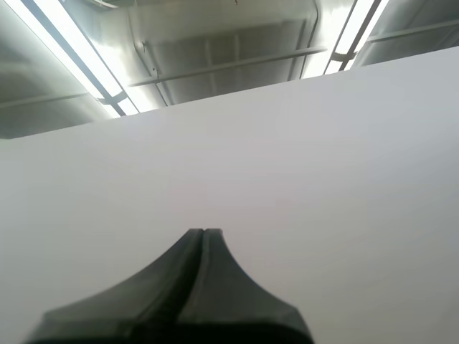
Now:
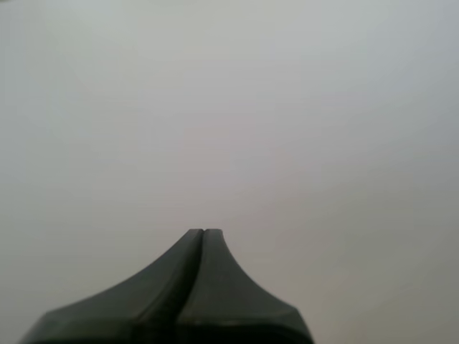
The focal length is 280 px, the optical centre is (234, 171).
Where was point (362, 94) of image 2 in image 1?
[341, 188]
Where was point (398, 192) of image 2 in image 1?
[386, 272]
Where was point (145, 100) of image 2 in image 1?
[174, 191]
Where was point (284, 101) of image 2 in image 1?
[280, 193]
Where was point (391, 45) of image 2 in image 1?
[358, 153]
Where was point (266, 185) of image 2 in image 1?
[268, 263]
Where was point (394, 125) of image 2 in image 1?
[371, 212]
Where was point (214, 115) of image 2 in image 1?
[225, 203]
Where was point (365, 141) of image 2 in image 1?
[349, 225]
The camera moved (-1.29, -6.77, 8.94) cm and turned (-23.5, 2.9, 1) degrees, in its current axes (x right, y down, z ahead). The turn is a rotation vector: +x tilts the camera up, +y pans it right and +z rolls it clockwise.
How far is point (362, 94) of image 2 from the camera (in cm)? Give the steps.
In image 1: (341, 188)
Lens distortion: small
With the camera's turn undone = (341, 188) rotated by (23.5, -2.9, -1) degrees = (330, 68)
Disparity in x = 330 − 362 = -32 px
Pixels from centre = 330 − 234 = 96 px
Depth = (focal length × move right − pixels from centre × move ahead) ÷ disparity = (280 × (-1.29) − 96 × 8.94) ÷ (-32) = (-361.2 − 858.24) ÷ (-32) = -1219.44 ÷ (-32) = 38.1 cm
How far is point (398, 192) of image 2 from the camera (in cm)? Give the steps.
In image 1: (386, 272)
Lens distortion: small
With the camera's turn undone = (386, 272) rotated by (23.5, -2.9, -1) degrees = (361, 150)
Disparity in y = 150 − 192 = -42 px
Pixels from centre = 150 − 171 = -21 px
Depth = (focal length × move down − pixels from centre × move ahead) ÷ disparity = (280 × (-6.77) − (-21) × 8.94) ÷ (-42) = (-1895.6 − (-187.74)) ÷ (-42) = -1707.86 ÷ (-42) = 40.7 cm
